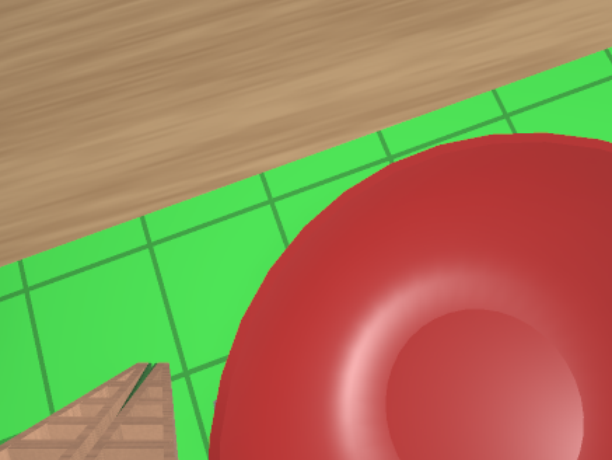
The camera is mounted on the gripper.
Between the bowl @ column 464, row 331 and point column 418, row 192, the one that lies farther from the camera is the bowl @ column 464, row 331.
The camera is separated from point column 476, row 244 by 14.0 centimetres.
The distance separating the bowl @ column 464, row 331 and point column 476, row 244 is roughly 3.5 centimetres.
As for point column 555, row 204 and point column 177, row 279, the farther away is point column 177, row 279.
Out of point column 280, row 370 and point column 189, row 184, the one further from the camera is point column 189, row 184.
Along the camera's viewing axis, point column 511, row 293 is 14.5 centimetres out.
